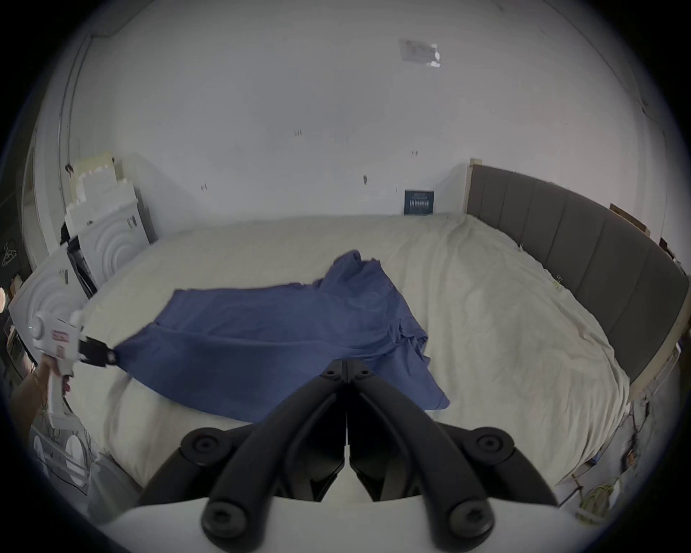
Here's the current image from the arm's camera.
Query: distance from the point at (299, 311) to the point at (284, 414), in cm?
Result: 37 cm
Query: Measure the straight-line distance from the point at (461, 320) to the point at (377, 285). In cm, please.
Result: 20 cm
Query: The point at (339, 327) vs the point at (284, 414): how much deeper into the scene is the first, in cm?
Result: 33 cm
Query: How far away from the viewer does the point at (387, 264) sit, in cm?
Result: 56 cm
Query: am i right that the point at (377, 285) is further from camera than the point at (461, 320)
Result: yes
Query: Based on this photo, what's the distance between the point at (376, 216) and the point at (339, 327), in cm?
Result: 75 cm
